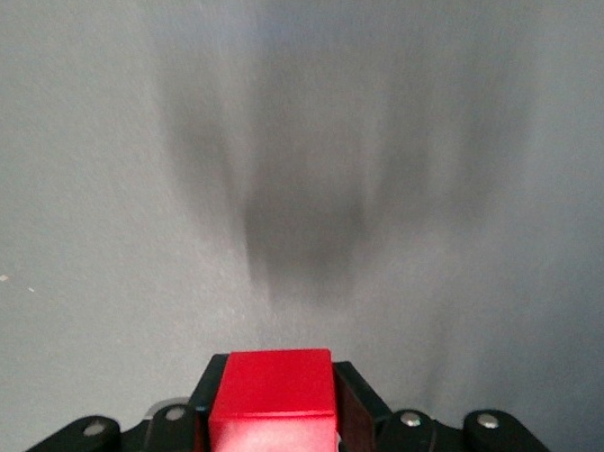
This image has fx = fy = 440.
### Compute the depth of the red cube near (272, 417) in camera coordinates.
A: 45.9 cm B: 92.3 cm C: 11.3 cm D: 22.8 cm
C: 11.3 cm

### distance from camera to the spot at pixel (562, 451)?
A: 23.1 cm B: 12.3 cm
A: 23.1 cm

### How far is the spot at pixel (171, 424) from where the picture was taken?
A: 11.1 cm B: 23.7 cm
A: 11.1 cm

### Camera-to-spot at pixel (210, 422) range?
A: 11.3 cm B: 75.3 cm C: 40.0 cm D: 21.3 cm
A: 11.3 cm

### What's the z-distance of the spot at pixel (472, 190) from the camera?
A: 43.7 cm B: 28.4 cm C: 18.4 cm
C: 18.4 cm

